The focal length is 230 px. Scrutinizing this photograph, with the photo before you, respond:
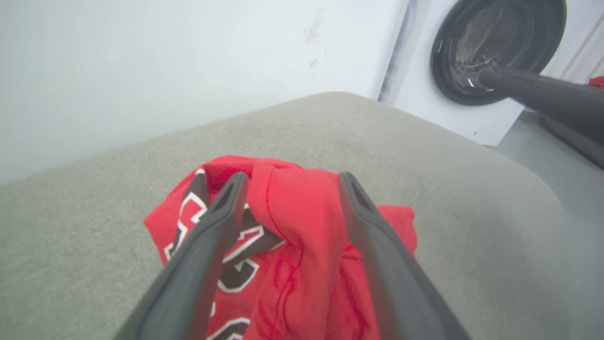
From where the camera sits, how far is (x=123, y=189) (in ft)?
0.78

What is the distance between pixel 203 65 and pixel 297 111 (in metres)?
0.24

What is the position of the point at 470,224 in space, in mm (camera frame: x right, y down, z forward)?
(199, 72, 263)

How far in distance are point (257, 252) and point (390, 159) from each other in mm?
266

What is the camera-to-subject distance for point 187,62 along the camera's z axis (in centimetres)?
47.7

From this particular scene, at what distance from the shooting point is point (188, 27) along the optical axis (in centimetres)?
44.8

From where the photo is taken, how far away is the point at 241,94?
0.60 m

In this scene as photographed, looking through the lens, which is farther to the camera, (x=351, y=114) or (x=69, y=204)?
(x=351, y=114)

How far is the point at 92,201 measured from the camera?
0.22 meters

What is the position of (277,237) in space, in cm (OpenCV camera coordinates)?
(-1.3, 4.4, 13.5)

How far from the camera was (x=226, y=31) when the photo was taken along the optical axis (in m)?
0.50

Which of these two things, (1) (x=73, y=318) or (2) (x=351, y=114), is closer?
(1) (x=73, y=318)

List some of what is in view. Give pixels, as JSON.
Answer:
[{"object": "dark round door", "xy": [472, 46]}]

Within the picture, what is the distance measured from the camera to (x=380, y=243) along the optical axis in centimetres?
7.0

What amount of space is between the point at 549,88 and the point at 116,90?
592 millimetres

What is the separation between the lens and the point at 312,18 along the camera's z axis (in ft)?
2.05

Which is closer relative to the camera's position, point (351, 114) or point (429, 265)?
point (429, 265)

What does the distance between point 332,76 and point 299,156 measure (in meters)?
0.56
